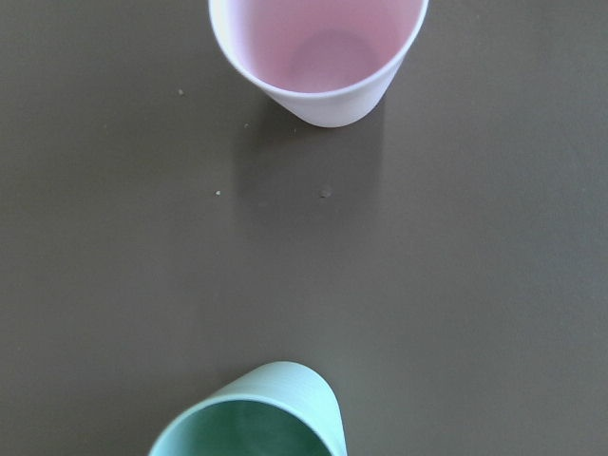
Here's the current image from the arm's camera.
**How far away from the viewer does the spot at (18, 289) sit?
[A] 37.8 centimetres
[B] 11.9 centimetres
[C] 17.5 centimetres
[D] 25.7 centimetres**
D

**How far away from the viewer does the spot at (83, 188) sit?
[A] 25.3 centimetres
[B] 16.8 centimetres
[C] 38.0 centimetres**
A

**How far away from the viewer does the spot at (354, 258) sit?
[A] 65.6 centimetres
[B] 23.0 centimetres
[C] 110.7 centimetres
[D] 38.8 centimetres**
B

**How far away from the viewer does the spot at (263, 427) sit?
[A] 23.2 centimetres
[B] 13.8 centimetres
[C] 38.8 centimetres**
A

